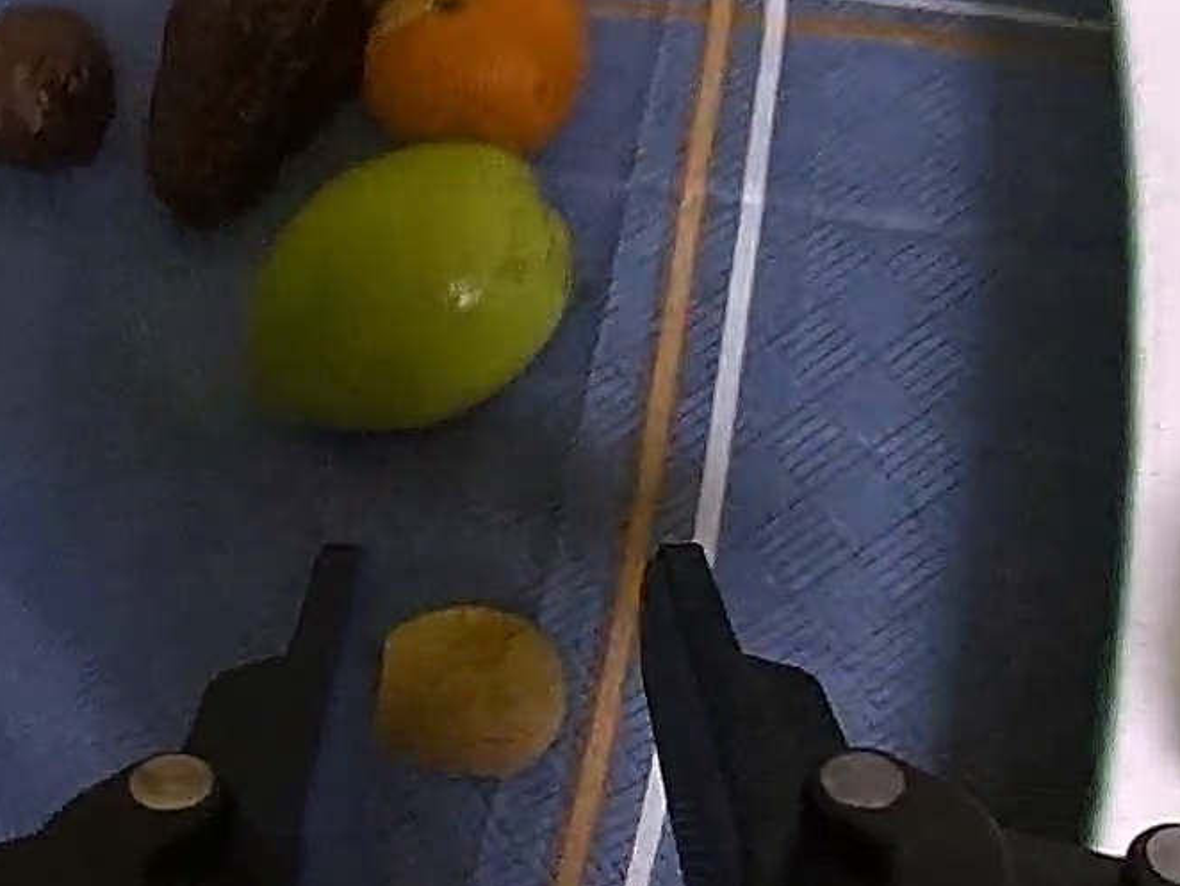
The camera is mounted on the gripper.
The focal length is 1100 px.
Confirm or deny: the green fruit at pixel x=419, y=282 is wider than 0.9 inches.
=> yes
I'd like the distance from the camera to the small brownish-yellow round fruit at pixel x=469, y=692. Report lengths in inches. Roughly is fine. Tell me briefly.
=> 5 inches, roughly.
